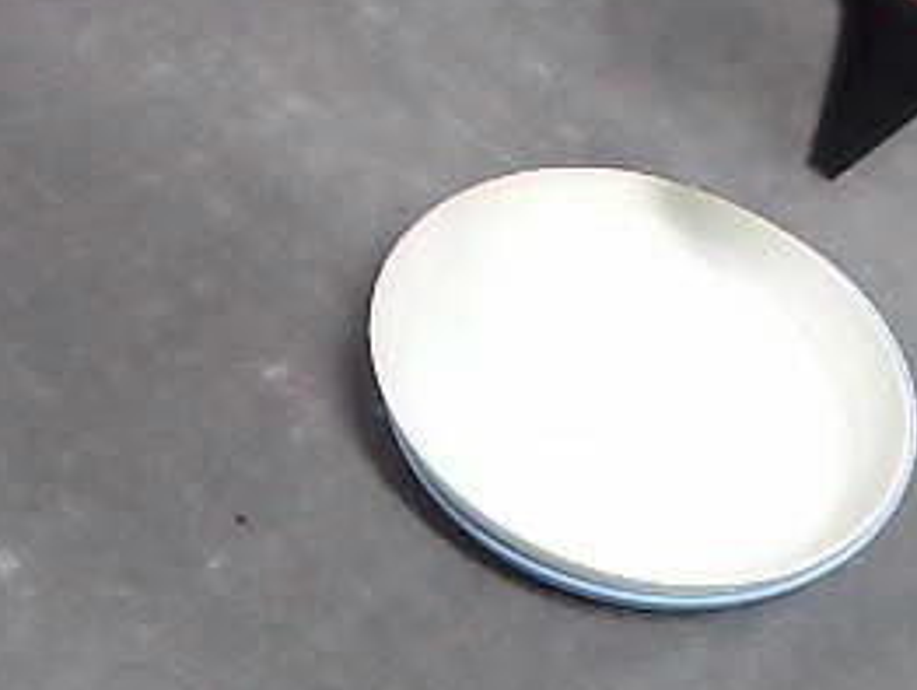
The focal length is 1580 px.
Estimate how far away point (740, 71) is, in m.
0.731
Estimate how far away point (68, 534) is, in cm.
54.3
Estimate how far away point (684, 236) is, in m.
0.640
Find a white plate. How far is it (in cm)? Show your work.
Position in the image: (635, 380)
Edge pixels: (383, 387), (911, 387)
Apparent span = 911 - 383 = 528 px
Real span: about 19.6 cm
Distance from the camera = focal length * real span / apparent span = 1580 * 19.6 / 528 = 58.7 cm
